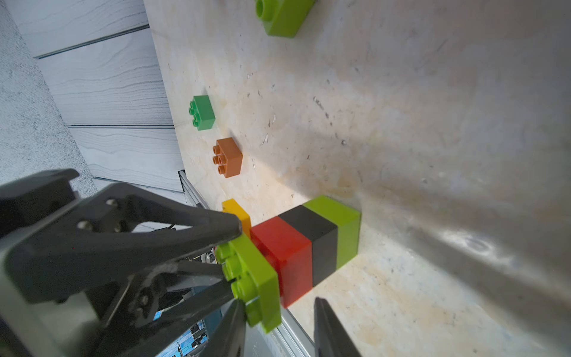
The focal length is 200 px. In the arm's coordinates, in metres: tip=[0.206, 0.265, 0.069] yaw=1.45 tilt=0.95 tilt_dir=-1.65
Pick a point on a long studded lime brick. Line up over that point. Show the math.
Long studded lime brick: at (246, 267)
Spot straight below the gripper: (287, 300)
Offset right in the picture ≈ -0.011 m
Offset up in the picture ≈ 0.020 m
Picture right, in the arm's axes = (cos(yaw), sin(yaw)) = (cos(1.45), sin(1.45)) = (0.121, 0.993)
Picture up, in the arm's axes = (-sin(yaw), cos(yaw)) = (-0.993, 0.121)
Move = offset right · picture right + offset up · picture up = -0.011 · (0.121, 0.993) + 0.020 · (-0.993, 0.121) = (-0.021, -0.009) m
New position = tip + move = (0.206, 0.265) + (-0.021, -0.009) = (0.185, 0.256) m
Distance to move = √((-0.021)² + (-0.009)²) = 0.023 m
Lined up to begin with (within 0.02 m)? 0.023 ≥ 0.02, so no
